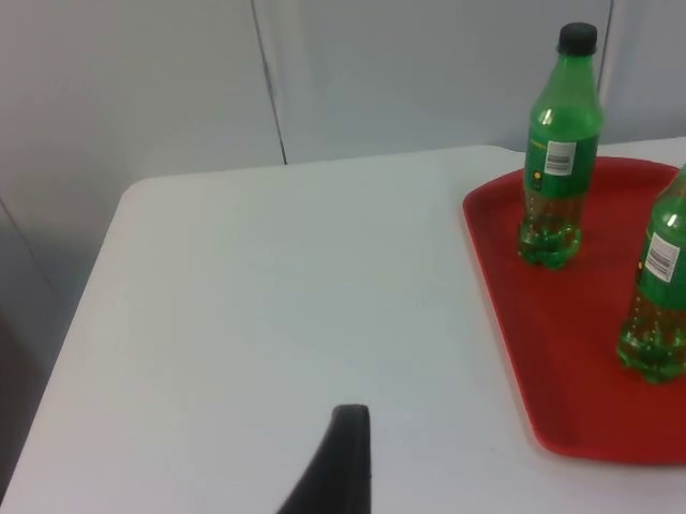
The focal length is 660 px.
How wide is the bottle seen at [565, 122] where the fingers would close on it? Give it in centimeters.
Roughly 5.7 centimeters.

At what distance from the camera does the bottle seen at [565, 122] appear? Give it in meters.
It's roughly 0.559 meters from the lens.

